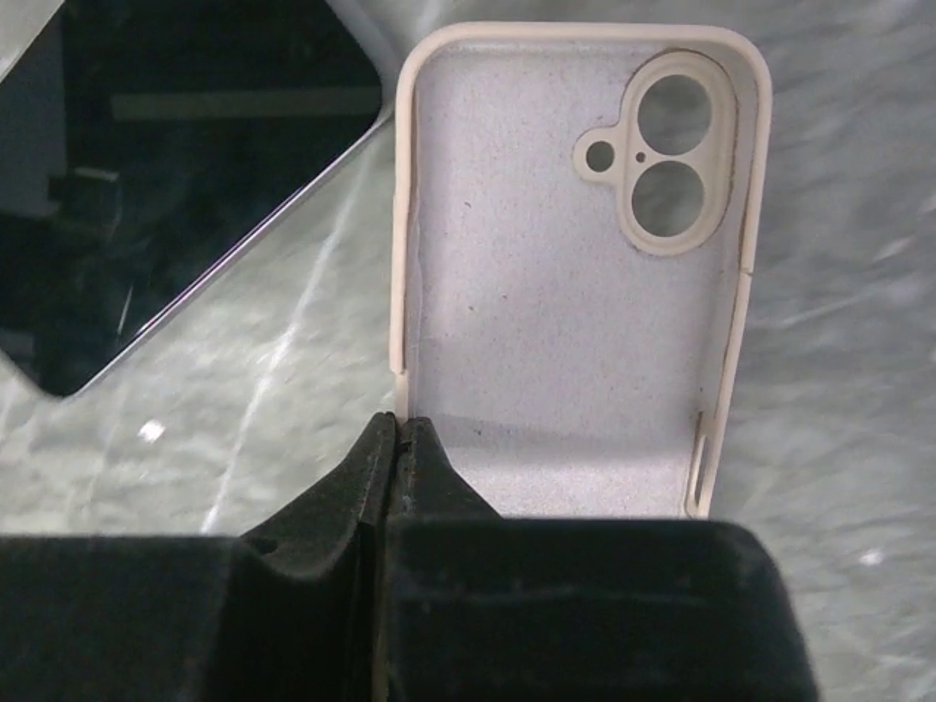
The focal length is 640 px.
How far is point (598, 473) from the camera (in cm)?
16.1
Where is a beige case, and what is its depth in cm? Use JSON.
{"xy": [571, 313], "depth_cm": 14.8}
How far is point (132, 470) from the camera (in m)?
0.209
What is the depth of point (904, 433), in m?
0.171
